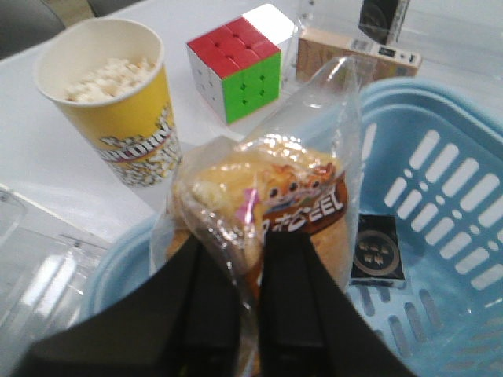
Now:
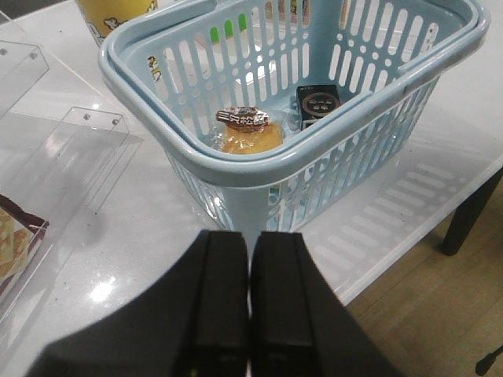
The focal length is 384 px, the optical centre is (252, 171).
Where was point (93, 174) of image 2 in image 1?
hidden
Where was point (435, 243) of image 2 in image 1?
hidden
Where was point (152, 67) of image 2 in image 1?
hidden
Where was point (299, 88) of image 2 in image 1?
hidden
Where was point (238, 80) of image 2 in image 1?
hidden
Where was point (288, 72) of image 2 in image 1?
hidden
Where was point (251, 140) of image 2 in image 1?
hidden
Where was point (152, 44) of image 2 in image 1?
hidden
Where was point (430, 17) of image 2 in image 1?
out of view
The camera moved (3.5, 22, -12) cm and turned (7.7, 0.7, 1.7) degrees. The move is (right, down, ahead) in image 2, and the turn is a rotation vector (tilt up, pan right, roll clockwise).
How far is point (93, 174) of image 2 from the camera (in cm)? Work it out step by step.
Same point in image 1: hidden, so can't triangulate
Depth by eye ≈ 49.6 cm
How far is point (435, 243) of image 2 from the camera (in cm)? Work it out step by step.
Same point in image 1: hidden, so can't triangulate
Depth by eye ≈ 122.7 cm
